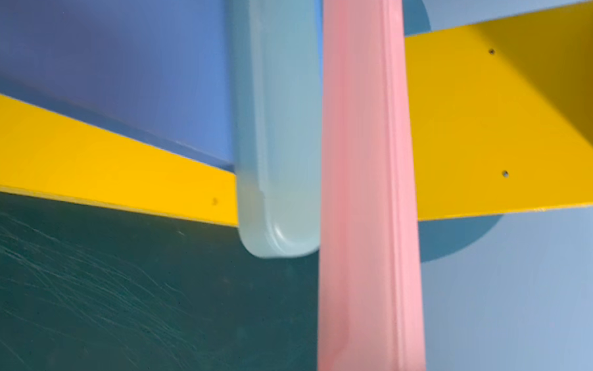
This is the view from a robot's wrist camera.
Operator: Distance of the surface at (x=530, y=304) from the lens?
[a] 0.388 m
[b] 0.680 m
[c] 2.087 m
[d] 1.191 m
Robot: b
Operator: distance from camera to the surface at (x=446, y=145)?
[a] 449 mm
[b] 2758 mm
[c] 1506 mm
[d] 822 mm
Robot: a
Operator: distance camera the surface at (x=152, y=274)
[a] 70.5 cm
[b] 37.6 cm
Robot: b
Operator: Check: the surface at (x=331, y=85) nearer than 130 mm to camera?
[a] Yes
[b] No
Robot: a
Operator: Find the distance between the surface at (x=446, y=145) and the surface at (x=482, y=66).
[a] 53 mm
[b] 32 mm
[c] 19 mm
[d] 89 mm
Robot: d
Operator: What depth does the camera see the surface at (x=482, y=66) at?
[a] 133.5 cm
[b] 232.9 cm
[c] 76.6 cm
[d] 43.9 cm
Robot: d
